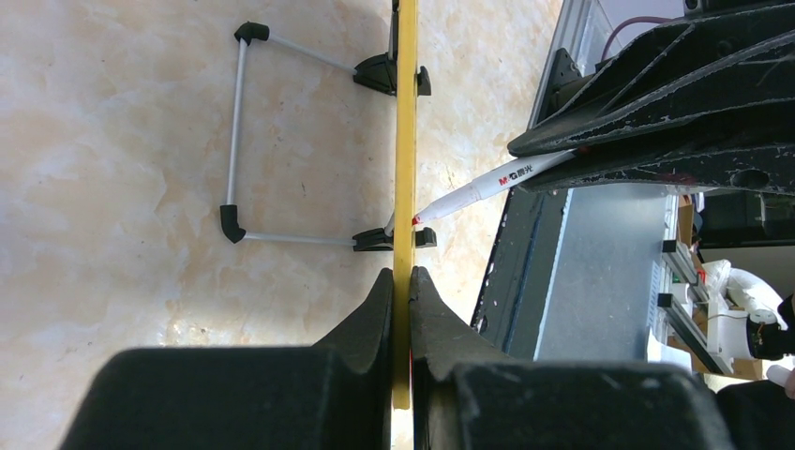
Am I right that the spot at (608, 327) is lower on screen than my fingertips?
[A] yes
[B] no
[A]
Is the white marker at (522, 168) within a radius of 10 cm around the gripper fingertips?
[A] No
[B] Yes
[B]
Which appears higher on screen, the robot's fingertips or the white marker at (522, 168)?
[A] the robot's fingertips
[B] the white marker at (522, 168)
[B]
